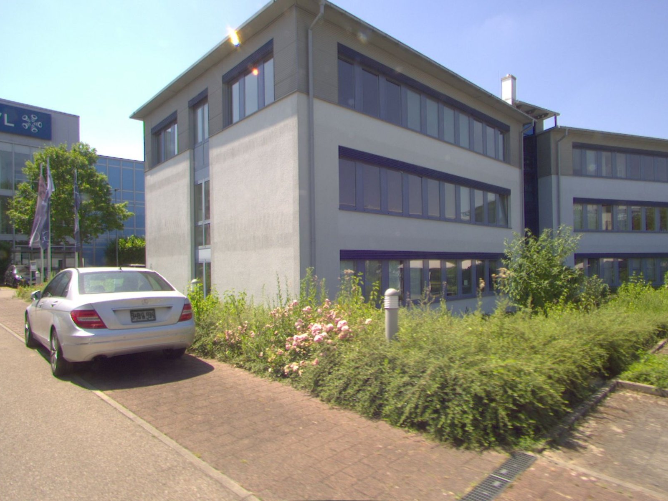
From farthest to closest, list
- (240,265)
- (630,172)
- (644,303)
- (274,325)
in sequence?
(630,172) → (240,265) → (644,303) → (274,325)

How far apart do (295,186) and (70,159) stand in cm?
2611

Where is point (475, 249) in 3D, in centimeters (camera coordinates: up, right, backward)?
(4, 646, -1864)

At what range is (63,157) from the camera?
101 feet

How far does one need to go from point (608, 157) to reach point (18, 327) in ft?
105

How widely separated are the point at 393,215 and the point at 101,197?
85.6 ft

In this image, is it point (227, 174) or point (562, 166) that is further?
point (562, 166)

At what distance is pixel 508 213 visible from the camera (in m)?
21.4

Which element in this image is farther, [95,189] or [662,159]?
[95,189]

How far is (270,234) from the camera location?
43.0 feet

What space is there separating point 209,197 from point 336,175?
24.3 feet

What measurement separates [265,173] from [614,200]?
22976 mm

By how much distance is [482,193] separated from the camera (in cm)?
2122

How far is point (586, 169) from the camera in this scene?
81.4ft

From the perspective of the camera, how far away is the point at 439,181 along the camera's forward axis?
17195 mm

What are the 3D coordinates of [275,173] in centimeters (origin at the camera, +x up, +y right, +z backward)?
(232, -184, -1291)

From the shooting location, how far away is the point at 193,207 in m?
17.7

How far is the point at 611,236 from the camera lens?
25.1 meters

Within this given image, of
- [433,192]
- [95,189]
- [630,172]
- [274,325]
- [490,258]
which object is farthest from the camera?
[95,189]

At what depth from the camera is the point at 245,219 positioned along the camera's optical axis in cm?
1423

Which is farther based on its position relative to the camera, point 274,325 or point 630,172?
point 630,172

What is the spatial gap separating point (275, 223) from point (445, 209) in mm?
7964

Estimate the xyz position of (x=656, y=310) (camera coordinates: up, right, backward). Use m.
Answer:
(-1.50, 8.43, -10.63)
